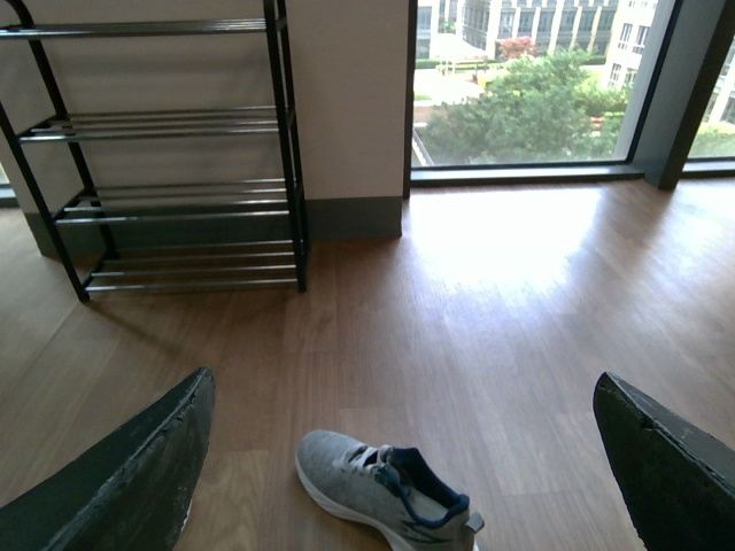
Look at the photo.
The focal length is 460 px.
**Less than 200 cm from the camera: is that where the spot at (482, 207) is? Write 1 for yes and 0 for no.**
1

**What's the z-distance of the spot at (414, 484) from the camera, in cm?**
About 50.3 cm.

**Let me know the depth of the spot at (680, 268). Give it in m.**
About 1.101 m.

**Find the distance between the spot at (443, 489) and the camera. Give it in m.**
About 0.497 m.

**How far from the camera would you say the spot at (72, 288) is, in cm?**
About 103.9 cm.

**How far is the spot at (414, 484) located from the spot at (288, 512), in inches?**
About 7.7 in.

